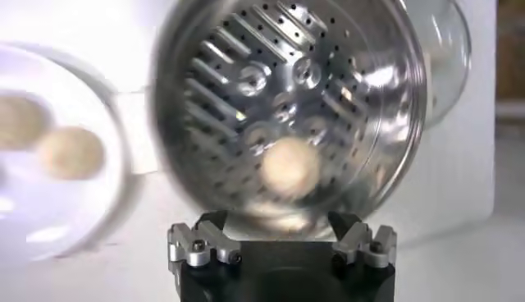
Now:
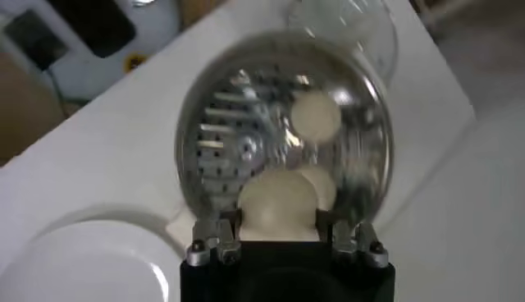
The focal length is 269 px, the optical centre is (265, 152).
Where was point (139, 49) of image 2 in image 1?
out of view
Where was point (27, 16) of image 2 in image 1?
out of view
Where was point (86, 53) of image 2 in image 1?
out of view
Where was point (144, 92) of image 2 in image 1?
out of view
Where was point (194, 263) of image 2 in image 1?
on the gripper
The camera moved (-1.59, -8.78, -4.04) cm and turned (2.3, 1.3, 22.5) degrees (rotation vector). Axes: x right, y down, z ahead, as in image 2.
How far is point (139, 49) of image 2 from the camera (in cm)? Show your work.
Match in image 1: out of view, so can't triangulate
Estimated depth ≈ 97.1 cm
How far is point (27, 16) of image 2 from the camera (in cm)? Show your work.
Match in image 1: out of view, so can't triangulate
Estimated depth ≈ 86.9 cm
